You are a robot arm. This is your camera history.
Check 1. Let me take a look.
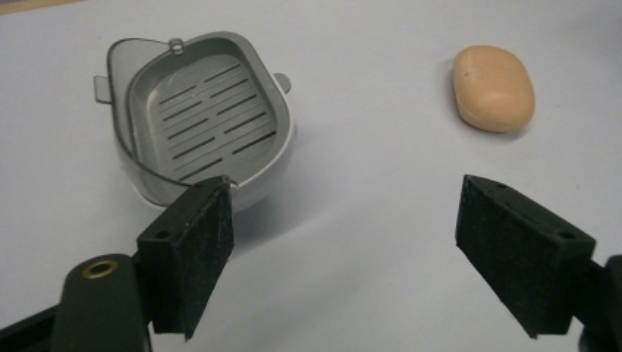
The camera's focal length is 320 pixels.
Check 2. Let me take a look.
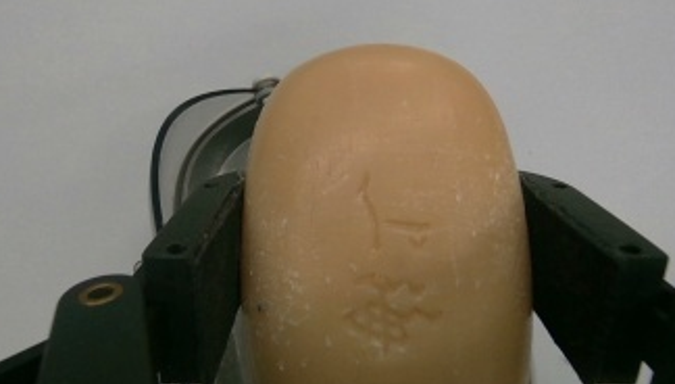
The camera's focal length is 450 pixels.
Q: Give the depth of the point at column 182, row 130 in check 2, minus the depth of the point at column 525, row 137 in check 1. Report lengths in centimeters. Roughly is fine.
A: -5 centimeters
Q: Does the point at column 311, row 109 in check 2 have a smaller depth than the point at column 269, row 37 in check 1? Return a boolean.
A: True
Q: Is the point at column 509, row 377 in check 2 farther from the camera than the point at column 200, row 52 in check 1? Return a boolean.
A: False
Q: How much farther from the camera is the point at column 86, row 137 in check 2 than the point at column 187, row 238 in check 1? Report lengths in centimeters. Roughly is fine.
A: 12 centimeters
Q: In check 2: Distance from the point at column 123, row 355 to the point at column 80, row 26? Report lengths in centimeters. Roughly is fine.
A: 21 centimeters
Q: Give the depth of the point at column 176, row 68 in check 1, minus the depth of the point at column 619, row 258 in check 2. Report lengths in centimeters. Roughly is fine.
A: 14 centimeters
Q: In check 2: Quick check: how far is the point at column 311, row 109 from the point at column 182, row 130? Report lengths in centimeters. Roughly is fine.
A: 12 centimeters
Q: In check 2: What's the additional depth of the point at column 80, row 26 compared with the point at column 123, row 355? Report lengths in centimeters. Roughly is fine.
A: 16 centimeters
